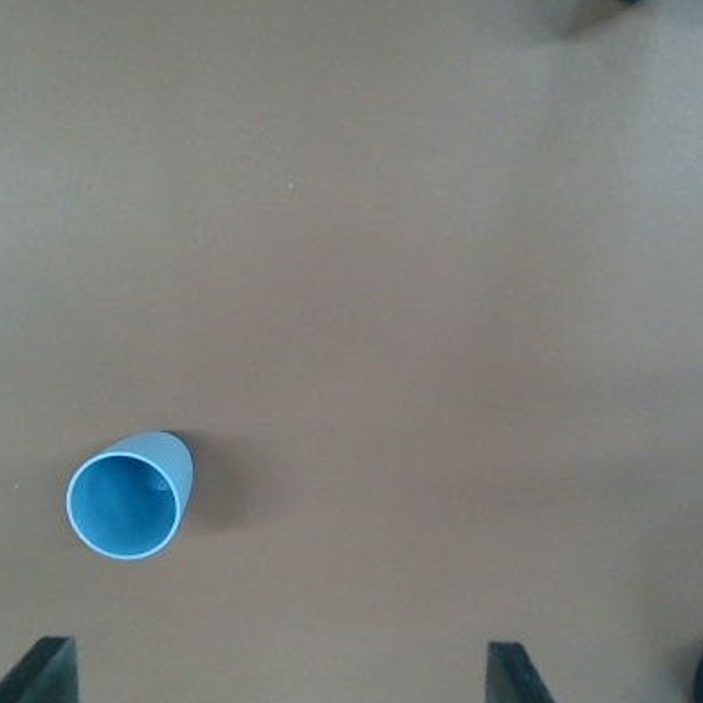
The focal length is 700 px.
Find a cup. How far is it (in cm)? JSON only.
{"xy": [127, 496], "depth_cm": 54.5}
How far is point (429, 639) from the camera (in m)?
0.609
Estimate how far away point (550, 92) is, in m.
0.518
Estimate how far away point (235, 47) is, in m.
0.511
